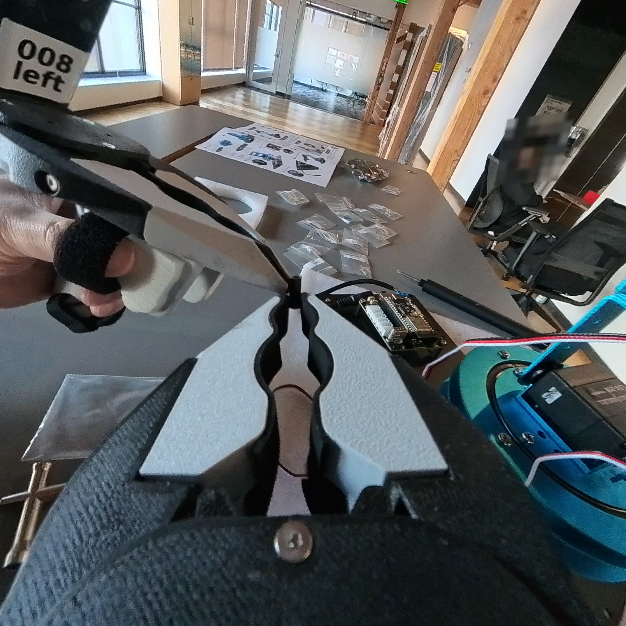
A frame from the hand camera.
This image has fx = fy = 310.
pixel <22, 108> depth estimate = 13.9 cm
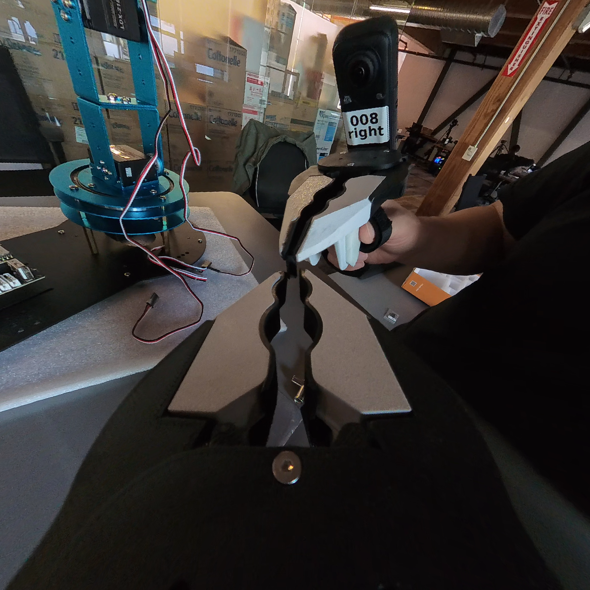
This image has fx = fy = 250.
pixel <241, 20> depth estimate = 196.4 cm
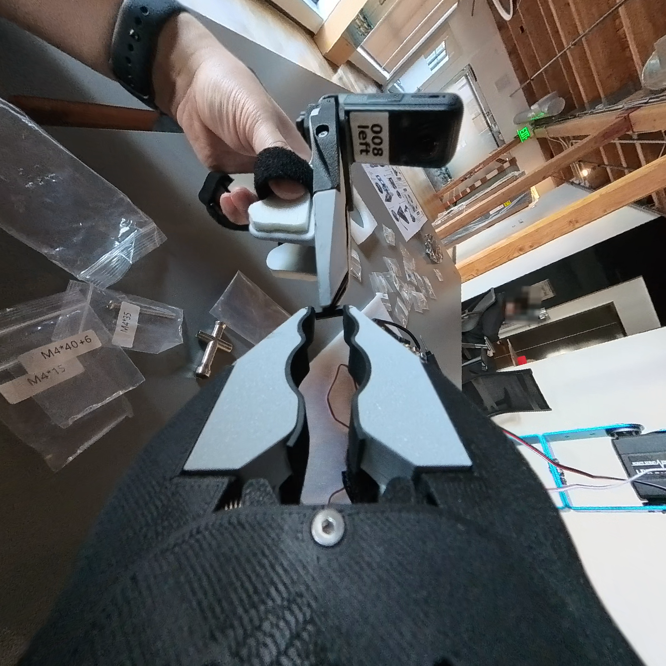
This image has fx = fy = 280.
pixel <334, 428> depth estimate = 26.8 cm
